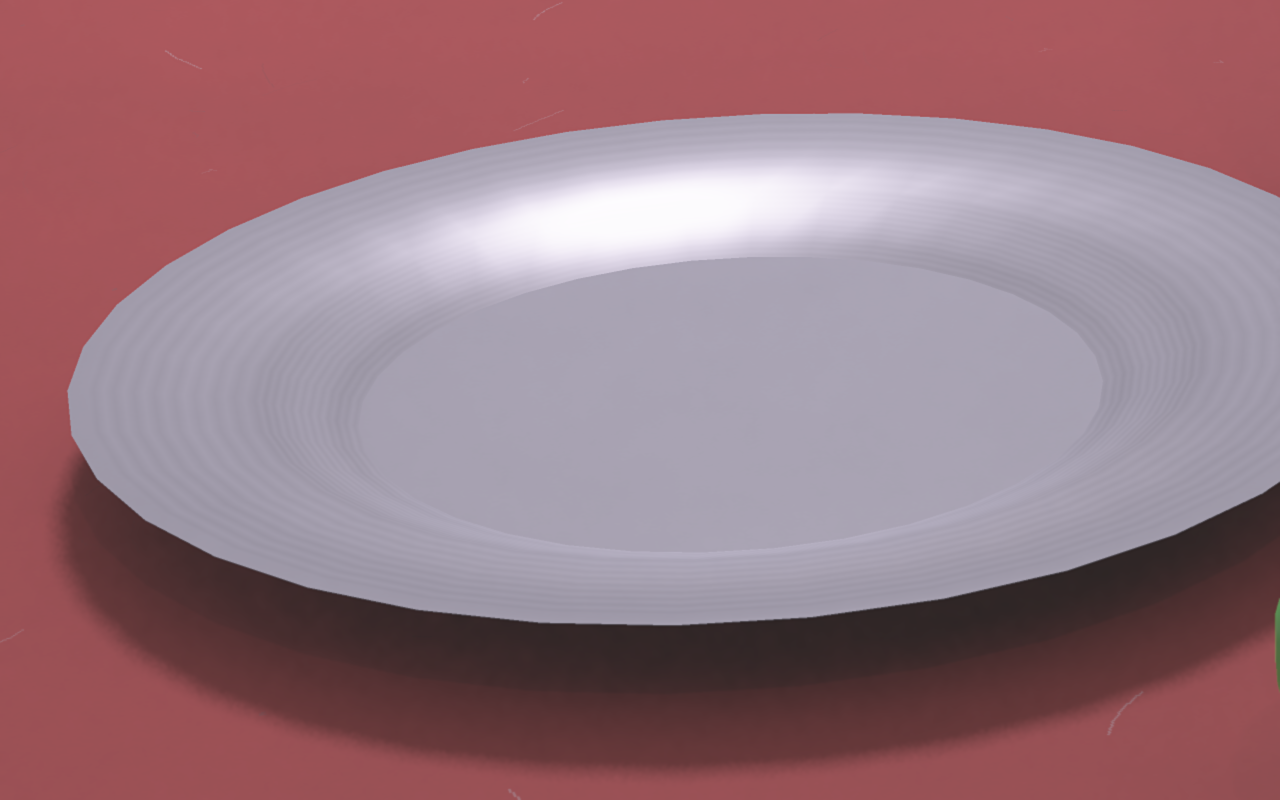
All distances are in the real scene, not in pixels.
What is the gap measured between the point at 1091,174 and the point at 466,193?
10.6cm

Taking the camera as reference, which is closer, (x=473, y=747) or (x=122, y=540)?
(x=473, y=747)

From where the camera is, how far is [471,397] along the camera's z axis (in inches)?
22.45

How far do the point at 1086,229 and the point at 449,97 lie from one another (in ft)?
0.538

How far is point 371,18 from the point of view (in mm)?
771

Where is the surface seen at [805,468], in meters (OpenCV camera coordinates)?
(0.024, 0.010, 0.538)

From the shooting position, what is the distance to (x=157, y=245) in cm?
65.4

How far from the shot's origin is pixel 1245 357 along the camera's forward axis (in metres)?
0.546

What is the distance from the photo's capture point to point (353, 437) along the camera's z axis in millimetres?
558

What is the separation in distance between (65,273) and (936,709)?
0.226m

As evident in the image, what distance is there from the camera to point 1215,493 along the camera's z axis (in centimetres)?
49.7

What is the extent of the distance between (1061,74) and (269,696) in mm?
272

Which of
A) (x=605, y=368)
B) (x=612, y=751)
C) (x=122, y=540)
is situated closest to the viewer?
(x=612, y=751)

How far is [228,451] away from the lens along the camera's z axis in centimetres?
53.9

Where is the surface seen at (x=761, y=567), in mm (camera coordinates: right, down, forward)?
(16, 22, 492)

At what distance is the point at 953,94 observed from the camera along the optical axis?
70.1 cm

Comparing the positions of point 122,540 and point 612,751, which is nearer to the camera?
point 612,751

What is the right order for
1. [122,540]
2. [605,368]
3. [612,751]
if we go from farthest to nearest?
[605,368] → [122,540] → [612,751]

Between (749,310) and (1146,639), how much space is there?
4.95 inches

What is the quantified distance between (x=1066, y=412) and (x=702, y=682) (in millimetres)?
91

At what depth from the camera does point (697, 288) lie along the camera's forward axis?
1.989ft

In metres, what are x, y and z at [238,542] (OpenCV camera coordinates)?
(-0.055, 0.019, 0.503)
